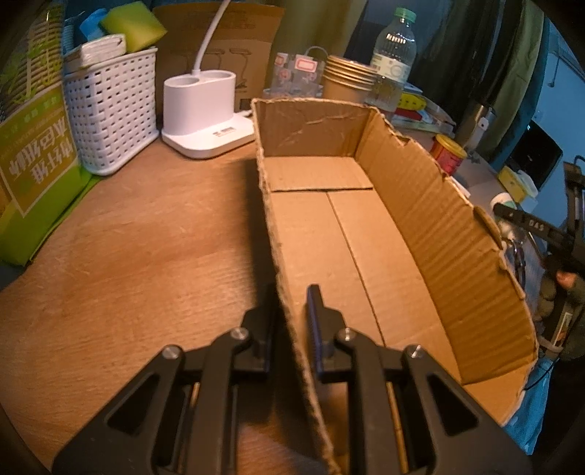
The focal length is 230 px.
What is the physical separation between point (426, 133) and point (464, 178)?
17.5 cm

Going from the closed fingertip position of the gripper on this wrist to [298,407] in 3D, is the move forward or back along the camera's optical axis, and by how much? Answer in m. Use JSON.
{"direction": "back", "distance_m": 0.038}

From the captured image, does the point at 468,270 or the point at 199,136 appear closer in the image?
the point at 468,270

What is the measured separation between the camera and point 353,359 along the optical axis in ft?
0.219

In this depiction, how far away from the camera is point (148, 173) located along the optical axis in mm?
178

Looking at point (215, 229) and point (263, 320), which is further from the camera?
point (215, 229)

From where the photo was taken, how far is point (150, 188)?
16.5 cm

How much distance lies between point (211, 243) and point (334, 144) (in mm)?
159

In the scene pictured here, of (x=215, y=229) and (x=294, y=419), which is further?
(x=215, y=229)

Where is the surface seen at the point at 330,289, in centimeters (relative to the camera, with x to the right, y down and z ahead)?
(2.6, 3.5, 13.9)

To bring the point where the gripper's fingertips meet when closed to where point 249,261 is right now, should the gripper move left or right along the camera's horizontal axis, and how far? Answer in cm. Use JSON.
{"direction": "left", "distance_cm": 2.7}

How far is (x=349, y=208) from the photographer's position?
186 mm

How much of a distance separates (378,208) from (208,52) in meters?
0.275

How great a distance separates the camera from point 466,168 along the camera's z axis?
36.1 centimetres

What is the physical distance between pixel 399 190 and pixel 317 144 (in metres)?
0.094

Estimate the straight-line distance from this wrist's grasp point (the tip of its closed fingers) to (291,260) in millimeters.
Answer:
26

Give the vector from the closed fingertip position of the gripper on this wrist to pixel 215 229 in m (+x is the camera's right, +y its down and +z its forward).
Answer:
(-0.053, -0.040, 0.023)

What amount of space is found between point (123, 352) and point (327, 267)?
142 millimetres

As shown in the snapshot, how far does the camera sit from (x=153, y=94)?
0.574 feet

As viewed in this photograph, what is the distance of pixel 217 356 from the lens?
0.065 meters

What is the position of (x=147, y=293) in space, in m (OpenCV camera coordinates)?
(-0.087, 0.035, 0.113)

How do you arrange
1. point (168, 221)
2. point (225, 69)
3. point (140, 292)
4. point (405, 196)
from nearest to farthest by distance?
point (140, 292), point (168, 221), point (405, 196), point (225, 69)

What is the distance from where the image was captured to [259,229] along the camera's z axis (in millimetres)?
160

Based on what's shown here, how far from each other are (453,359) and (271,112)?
25.3 centimetres

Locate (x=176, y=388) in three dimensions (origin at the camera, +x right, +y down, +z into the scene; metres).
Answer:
(-0.036, 0.049, 0.052)

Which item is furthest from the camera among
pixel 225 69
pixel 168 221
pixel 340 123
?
pixel 225 69

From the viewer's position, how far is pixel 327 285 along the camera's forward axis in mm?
141
